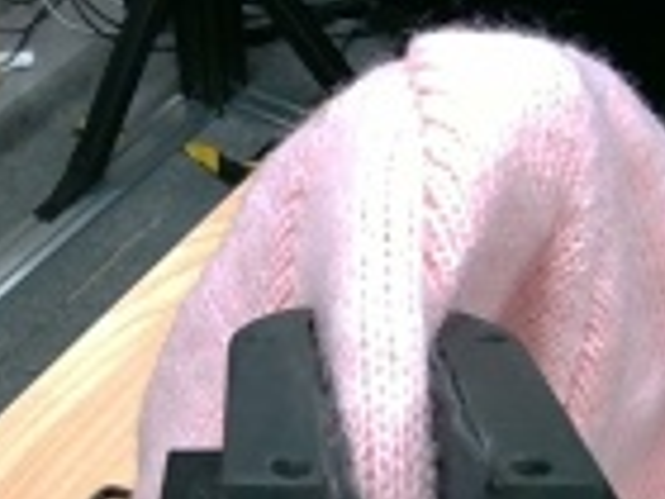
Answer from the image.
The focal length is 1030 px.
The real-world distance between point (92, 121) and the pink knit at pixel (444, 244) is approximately 1.4 meters.
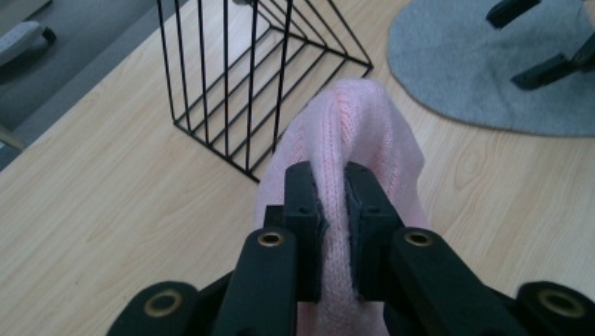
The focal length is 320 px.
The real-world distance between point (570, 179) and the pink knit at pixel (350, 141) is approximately 0.3 meters.
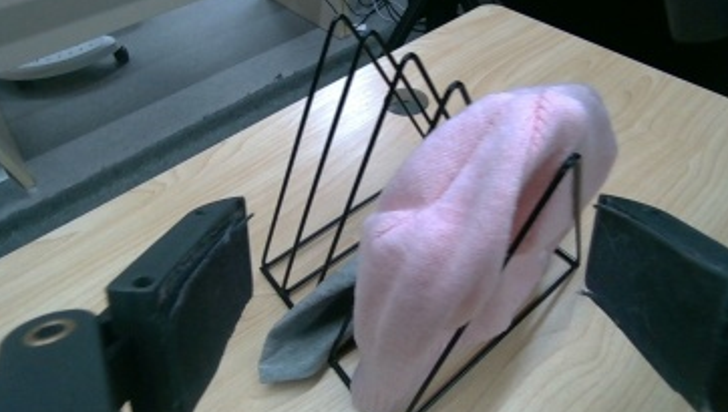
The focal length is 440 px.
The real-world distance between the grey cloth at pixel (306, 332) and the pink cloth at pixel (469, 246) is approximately 0.2 meters.
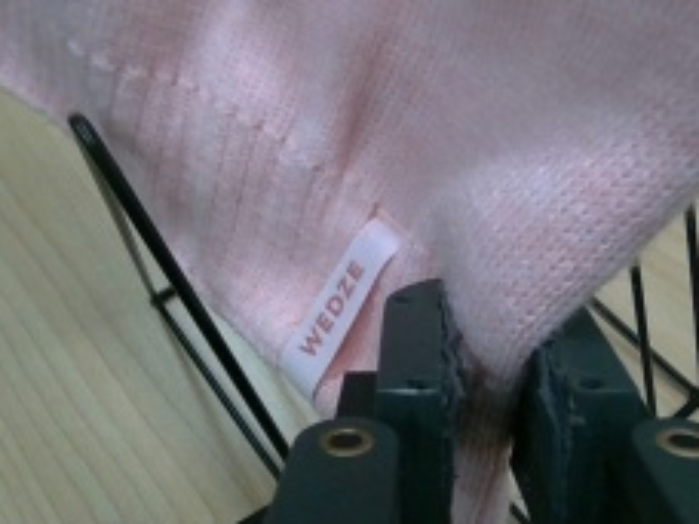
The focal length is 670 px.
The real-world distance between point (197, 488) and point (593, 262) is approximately 0.2 meters.
